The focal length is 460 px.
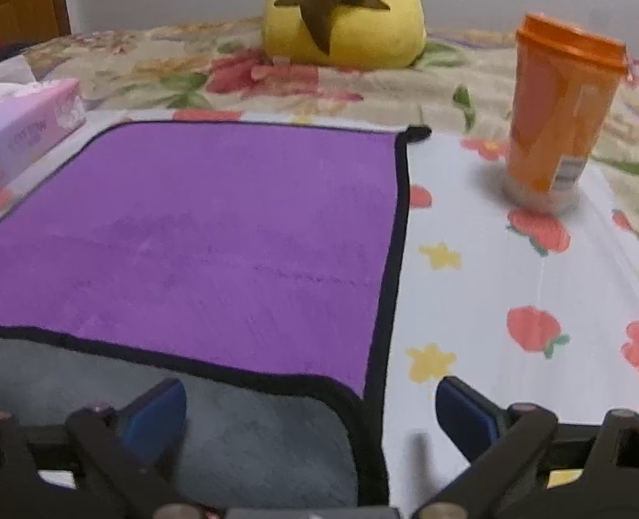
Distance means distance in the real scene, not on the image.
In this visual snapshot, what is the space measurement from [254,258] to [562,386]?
0.177 metres

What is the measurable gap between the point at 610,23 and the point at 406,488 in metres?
1.746

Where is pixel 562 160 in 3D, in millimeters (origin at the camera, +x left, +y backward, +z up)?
(-165, -271, 69)

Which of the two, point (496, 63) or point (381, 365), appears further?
point (496, 63)

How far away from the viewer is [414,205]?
304 mm

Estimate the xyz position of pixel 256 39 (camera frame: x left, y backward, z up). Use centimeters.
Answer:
(11.1, -73.6, 39.5)

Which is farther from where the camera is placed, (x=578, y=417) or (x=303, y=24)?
(x=303, y=24)

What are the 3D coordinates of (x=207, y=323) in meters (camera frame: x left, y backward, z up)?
(0.055, -0.216, -0.031)

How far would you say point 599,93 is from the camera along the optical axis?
0.763 ft

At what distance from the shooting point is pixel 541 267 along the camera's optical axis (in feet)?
0.838

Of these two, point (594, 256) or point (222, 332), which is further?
point (594, 256)

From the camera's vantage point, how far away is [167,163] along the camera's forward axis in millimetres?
342

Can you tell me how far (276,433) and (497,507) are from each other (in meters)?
0.109

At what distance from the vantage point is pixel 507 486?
0.204ft

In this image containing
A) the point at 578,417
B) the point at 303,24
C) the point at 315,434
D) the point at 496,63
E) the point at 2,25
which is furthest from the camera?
the point at 2,25

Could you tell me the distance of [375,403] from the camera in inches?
7.20

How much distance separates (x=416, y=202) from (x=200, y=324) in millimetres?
172

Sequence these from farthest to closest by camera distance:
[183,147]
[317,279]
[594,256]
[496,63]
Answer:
[496,63], [183,147], [594,256], [317,279]

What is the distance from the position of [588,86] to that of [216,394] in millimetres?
270

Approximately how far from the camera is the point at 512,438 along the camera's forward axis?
0.079 m

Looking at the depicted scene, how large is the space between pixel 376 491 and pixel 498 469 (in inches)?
3.05

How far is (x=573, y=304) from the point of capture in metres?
0.231

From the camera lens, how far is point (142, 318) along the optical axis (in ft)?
0.711
